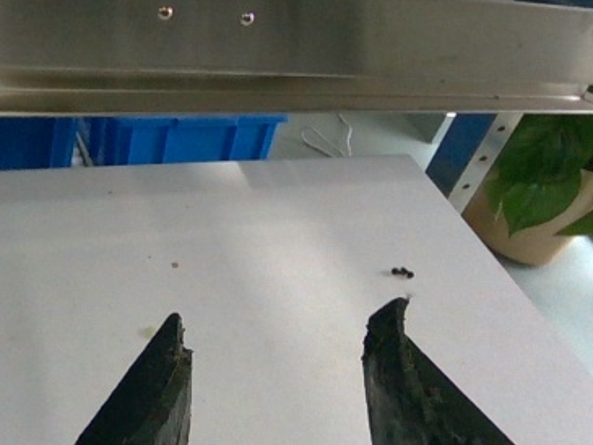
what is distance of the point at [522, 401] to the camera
47.0 cm
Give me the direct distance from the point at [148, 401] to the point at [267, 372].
34.2 cm
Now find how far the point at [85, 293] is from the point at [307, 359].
15.0 cm
